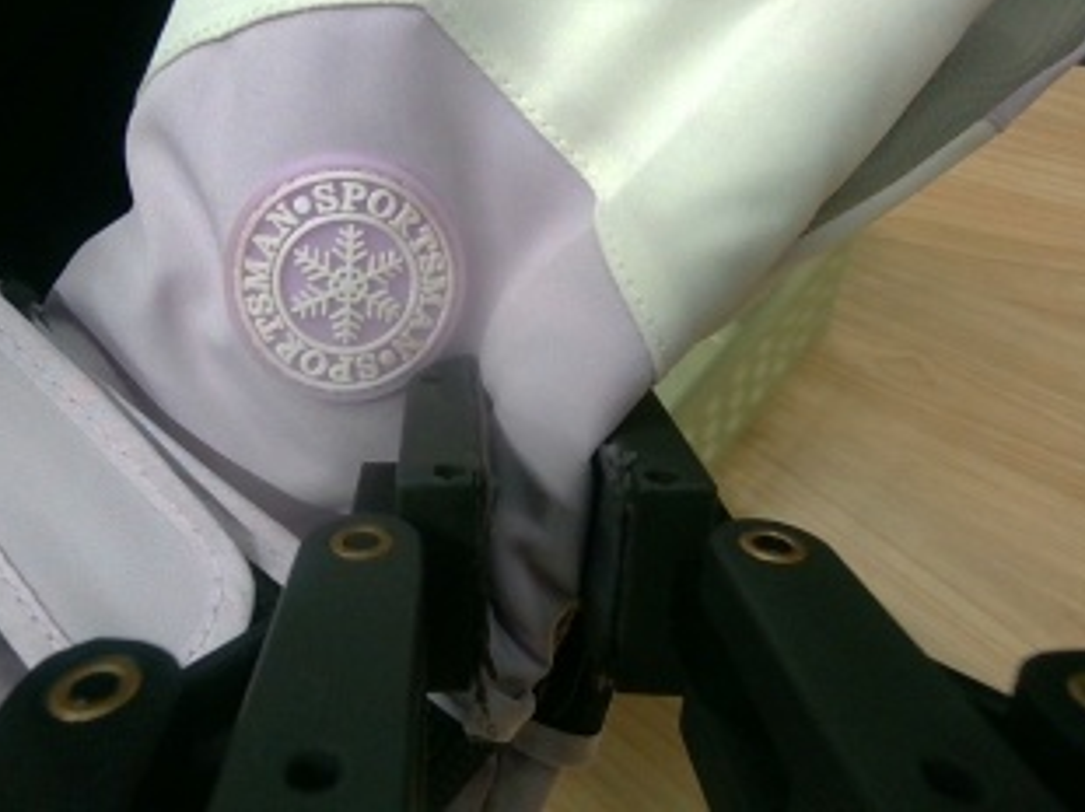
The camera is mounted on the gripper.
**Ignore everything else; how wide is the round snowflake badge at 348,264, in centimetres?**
2.7

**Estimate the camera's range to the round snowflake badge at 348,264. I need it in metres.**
0.091

